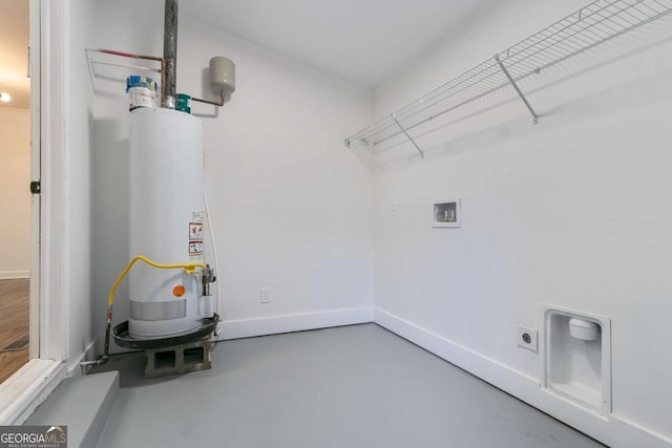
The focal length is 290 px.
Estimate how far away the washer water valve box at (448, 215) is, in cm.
199.8
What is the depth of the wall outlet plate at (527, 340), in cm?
147.3
